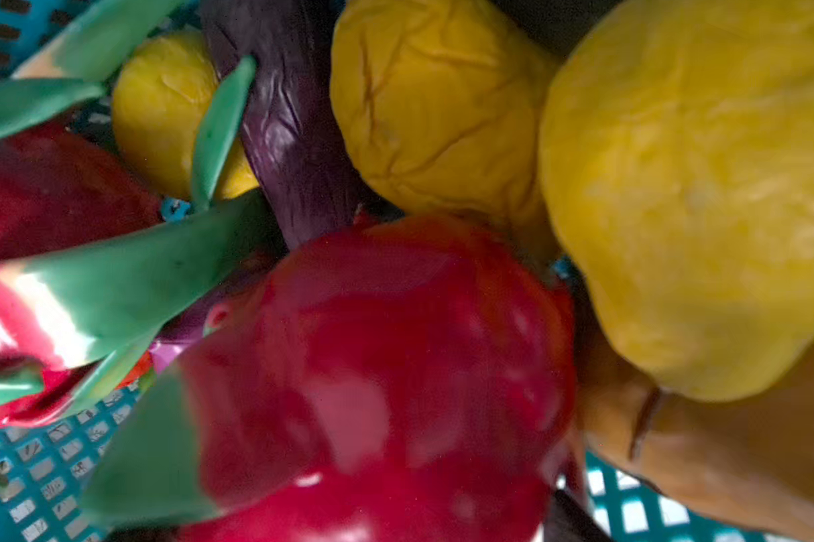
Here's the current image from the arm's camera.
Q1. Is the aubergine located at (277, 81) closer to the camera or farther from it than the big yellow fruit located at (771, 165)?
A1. farther

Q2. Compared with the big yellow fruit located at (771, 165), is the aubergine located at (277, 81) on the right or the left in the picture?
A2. left

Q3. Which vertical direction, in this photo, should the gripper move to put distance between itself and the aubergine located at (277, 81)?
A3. down

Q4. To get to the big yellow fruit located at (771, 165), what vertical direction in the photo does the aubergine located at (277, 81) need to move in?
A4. down

